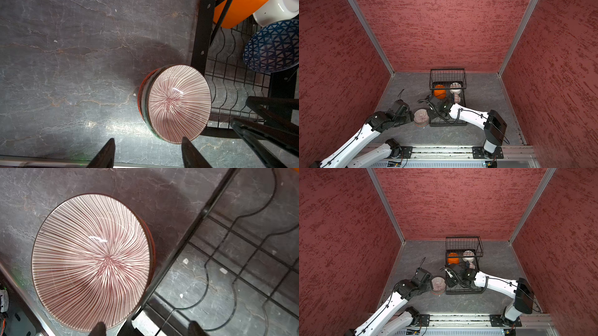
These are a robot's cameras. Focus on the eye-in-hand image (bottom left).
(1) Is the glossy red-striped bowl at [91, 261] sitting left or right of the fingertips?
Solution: Left
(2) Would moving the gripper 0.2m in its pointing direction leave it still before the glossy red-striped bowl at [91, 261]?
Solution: No
